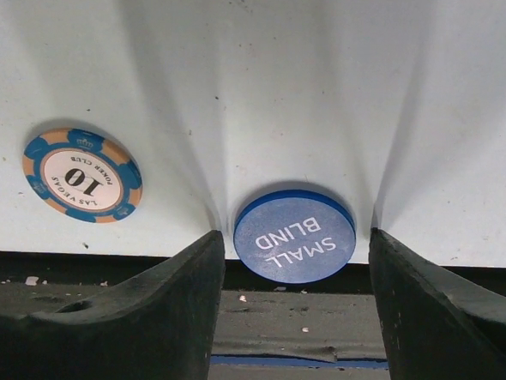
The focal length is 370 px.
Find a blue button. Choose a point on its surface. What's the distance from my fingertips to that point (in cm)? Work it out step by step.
Where the fingertips would meet: at (296, 238), depth ≈ 14.9 cm
Blue button: at (293, 226), depth ≈ 14.0 cm
Forward = object depth - fingertip depth = 14.0 - 14.9 = -0.9 cm
Right of the fingertips ≈ -0.1 cm
Down from the fingertips ≈ -0.6 cm
Distance = sqrt(forward^2 + right^2 + down^2) = sqrt((-0.9)^2 + (-0.1)^2 + (-0.6)^2) = 1.1 cm
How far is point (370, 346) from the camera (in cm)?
19.6
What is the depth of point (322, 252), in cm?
14.8
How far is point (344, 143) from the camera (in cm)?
12.3
